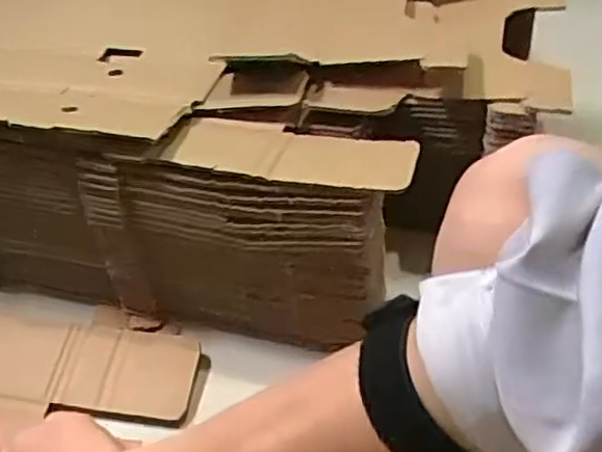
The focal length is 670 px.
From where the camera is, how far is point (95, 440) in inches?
14.02

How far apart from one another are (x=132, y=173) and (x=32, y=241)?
0.142 metres

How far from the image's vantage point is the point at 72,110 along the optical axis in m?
0.538

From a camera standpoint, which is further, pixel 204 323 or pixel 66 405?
pixel 204 323

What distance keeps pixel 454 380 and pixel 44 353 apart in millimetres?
441

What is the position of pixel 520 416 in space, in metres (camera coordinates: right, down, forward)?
(0.064, 0.056, 0.206)

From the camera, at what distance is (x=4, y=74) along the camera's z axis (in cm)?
60.0

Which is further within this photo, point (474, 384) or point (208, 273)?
point (208, 273)

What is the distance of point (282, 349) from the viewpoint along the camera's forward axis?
0.591 metres

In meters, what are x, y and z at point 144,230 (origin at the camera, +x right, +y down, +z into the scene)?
(-0.129, 0.004, 0.536)

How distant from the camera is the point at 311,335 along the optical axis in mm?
573

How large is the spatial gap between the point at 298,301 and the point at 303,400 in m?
0.288

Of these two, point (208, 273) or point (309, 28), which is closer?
point (208, 273)

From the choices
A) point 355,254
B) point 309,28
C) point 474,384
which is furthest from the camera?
point 309,28

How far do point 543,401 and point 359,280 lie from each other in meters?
0.322

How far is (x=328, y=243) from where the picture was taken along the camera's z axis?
1.663 feet

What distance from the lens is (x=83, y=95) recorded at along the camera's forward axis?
1.879 ft

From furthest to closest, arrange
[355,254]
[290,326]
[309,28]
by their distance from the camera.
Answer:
[309,28] → [290,326] → [355,254]

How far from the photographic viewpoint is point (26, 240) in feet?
1.913

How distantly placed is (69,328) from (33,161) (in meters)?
0.157

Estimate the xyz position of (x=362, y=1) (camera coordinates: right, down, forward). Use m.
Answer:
(0.071, -0.271, 0.827)

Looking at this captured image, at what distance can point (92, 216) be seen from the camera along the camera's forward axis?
0.540 m
